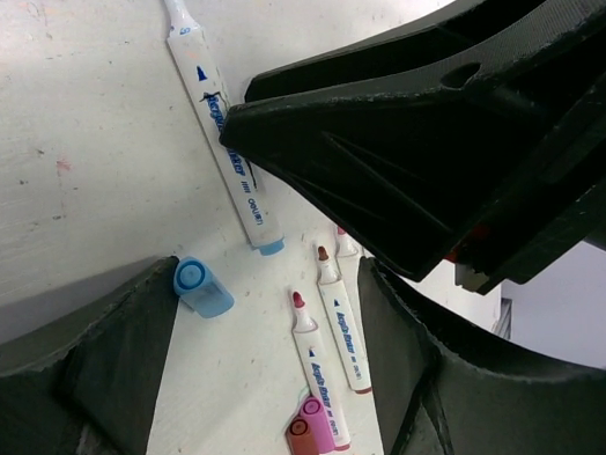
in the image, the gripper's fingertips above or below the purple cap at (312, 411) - Above.
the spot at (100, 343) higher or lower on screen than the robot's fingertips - Lower.
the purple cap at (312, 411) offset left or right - Right: 1.5cm.
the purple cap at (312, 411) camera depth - 22.5cm.
